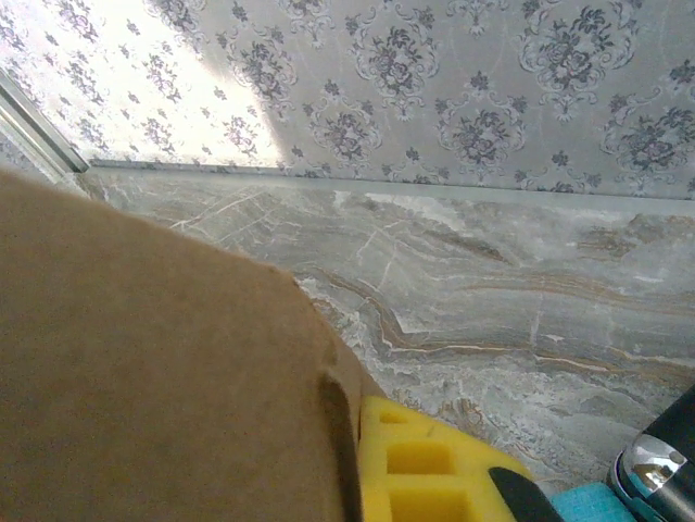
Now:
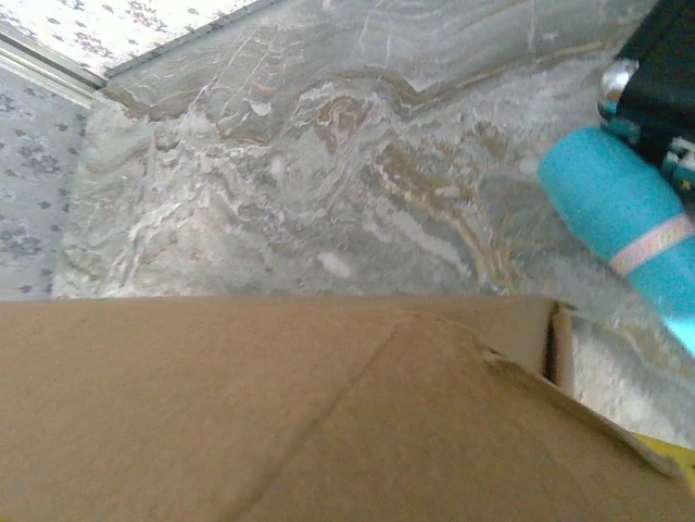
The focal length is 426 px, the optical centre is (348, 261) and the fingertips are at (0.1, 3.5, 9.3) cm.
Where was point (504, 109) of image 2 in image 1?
[493, 396]
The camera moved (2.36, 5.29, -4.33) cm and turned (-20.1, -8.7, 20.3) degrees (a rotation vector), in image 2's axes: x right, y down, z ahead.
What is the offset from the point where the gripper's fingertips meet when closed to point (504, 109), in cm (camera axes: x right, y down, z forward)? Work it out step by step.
Same point in image 1: (493, 396)
Lens distortion: small
Corrected for the turn = (493, 396) rotated by (20.1, 8.7, -20.3) degrees = (578, 177)
Disparity in x = 578 − 504 = 74 px
Pixels from centre = 578 − 348 = 230 px
Depth = (focal length × move right − pixels from centre × move ahead) / disparity = (426 × 2.36 − 230 × (-4.33)) / 74 = (1005.36 − (-995.9)) / 74 = 2001.26 / 74 = 27.0 cm
Right of the camera = (x − centre x) × depth / focal length = (504 − 348) × 27.0 / 426 = 9.9 cm
Down from the camera = (y − centre y) × depth / focal length = (109 − 261) × 27.0 / 426 = -9.6 cm
Offset = (right, down, depth) − fingertips = (9.9, -9.6, 27.0) − (0.1, 3.5, 9.3) = (9.8, -13.1, 17.7) cm
Between the fingers? no
